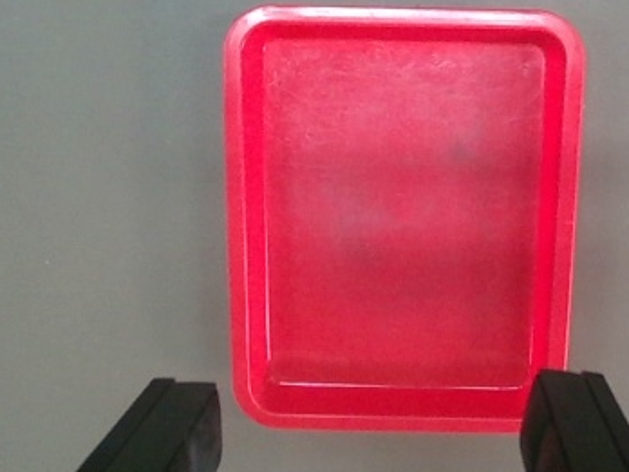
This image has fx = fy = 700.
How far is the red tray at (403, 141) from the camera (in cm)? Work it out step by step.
Real size ≈ 32.9 cm
Opposite edges: (397, 430), (404, 10)
Apparent size = √((404 - 397)² + (430 - 10)²) = 420 px
Distance from the camera = focal length · real size / apparent size = 700 · 32.9 / 420 = 54.8 cm
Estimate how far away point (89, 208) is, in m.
0.564
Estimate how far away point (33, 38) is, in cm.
54.1
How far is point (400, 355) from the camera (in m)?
0.581
